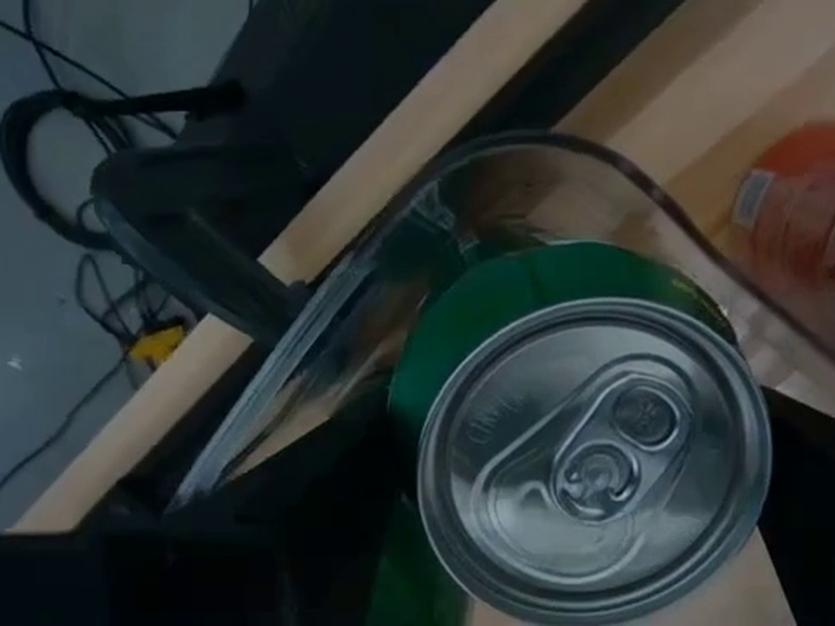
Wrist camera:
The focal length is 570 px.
Q: What distance is the green soda can seen at 588,456 from the robot's fingertips? No need to be exact.
A: Approximately 24mm
